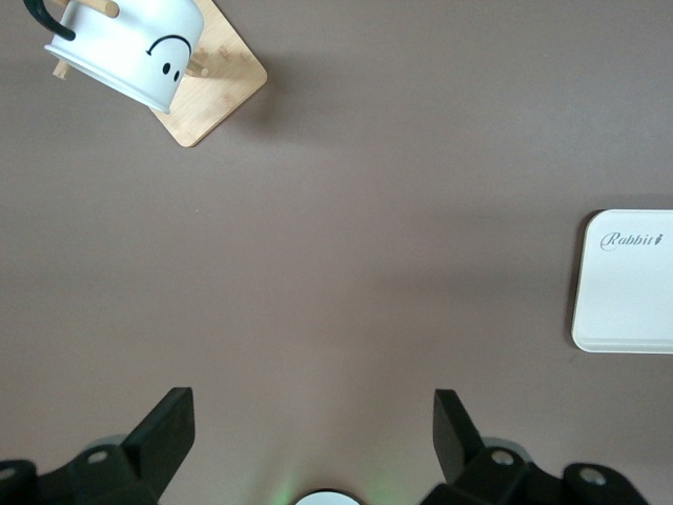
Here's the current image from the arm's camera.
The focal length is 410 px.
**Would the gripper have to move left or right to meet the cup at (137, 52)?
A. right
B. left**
B. left

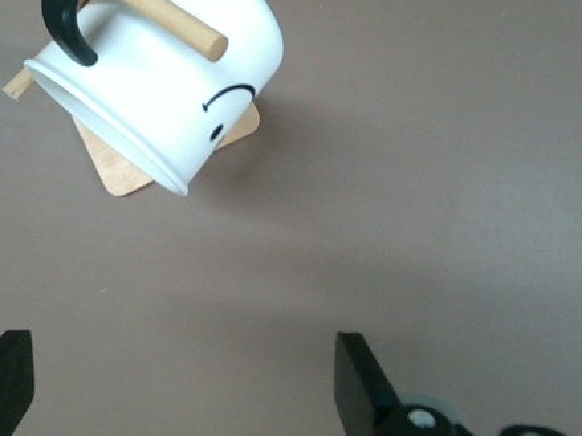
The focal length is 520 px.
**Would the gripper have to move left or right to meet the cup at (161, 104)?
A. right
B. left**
B. left

